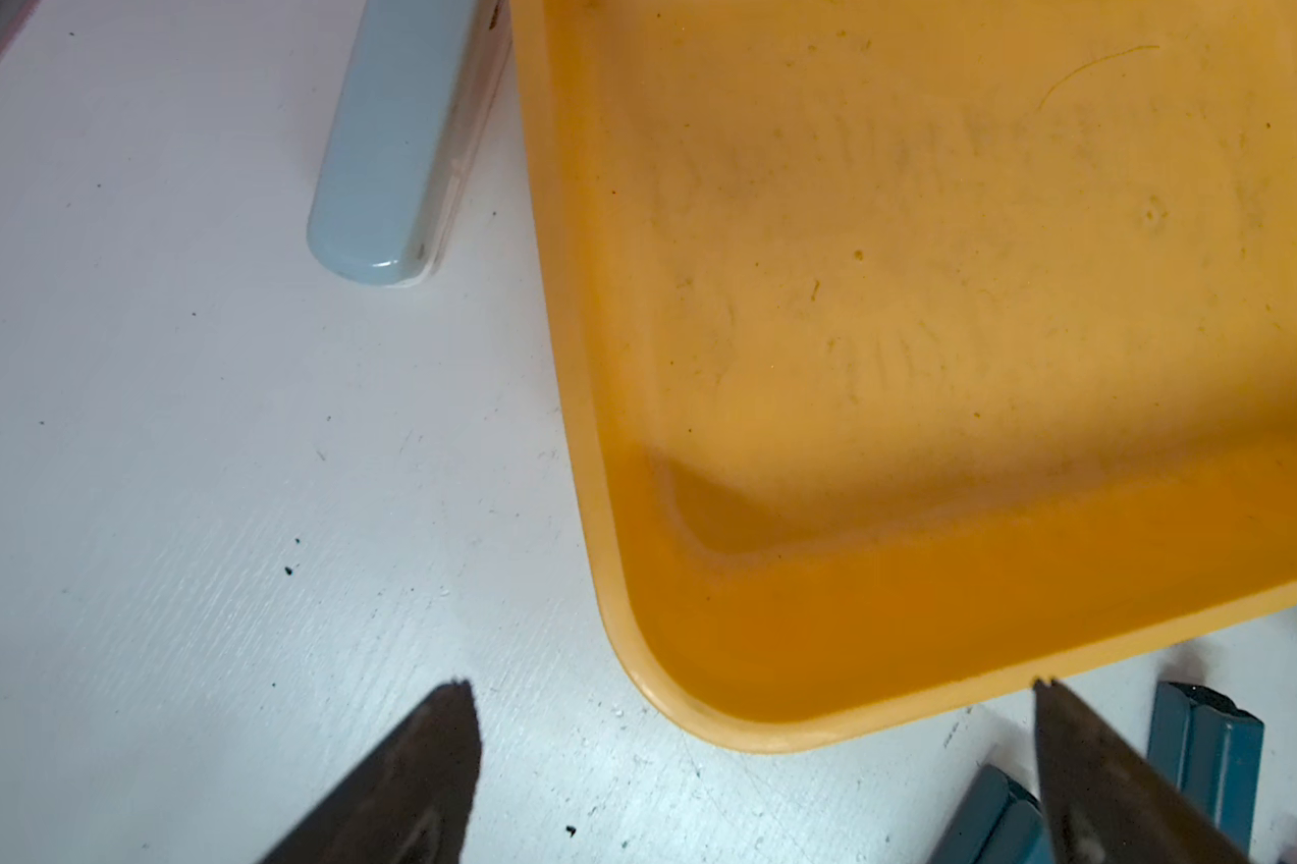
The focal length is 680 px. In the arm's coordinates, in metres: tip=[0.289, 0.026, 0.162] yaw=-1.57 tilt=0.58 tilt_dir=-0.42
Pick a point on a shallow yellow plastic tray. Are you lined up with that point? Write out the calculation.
Shallow yellow plastic tray: pixel (1037, 139)
Where the gripper would land: (633, 516)
Error right in the image: about 0.162 m
Error up in the image: about 0.136 m
Image right, in the arm's axes = (cos(yaw), sin(yaw)) = (cos(-1.57), sin(-1.57)) = (0.001, -1.000)
Image up, in the arm's axes = (-sin(yaw), cos(yaw)) = (1.000, 0.001)
Move = error right * image right + error up * image up = 0.162 * (0.001, -1.000) + 0.136 * (1.000, 0.001) = (0.136, -0.162) m
New position = tip + move = (0.289, 0.026) + (0.136, -0.162) = (0.425, -0.136) m
Distance to move = sqrt(0.136^2 + (-0.162)^2) = 0.212 m
Lined up (within 0.02 m)? 0.212 >= 0.02, so no
